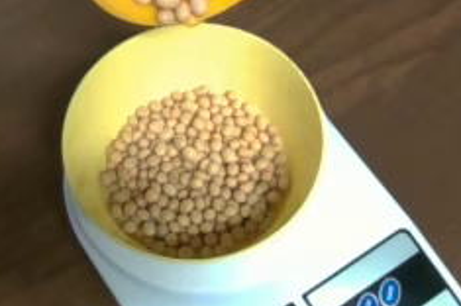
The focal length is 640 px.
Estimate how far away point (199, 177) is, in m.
0.32
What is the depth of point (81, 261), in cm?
35.9
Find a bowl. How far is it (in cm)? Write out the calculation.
Location: (206, 55)
Opposite edges: (145, 279), (233, 29)
Apparent size = √((233 - 145)² + (279 - 29)²) = 265 px
Physical size ≈ 12.8 cm
Depth = focal length · physical size / apparent size = 640 · 12.8 / 265 = 30.9 cm
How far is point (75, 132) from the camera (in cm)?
29.9
